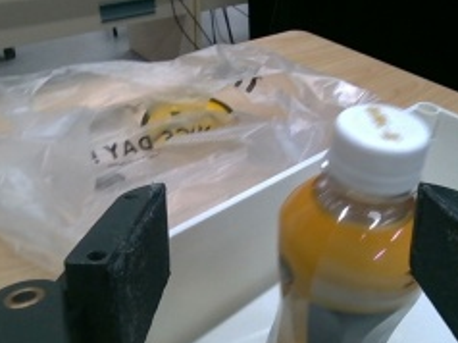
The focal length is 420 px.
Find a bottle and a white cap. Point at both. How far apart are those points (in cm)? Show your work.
Bottle: at (349, 290), depth ~ 13.5 cm
White cap: at (378, 153), depth ~ 12.0 cm
Offset across the image ~ 4.3 cm
Depth offset = 13.5 - 12.0 = 1.5 cm
Distance = sqrt(offset across the image**2 + depth offset**2) = sqrt(4.3**2 + 1.5**2) = 4.6 cm
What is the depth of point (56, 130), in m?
0.309
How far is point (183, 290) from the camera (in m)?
0.227
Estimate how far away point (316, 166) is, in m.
0.266
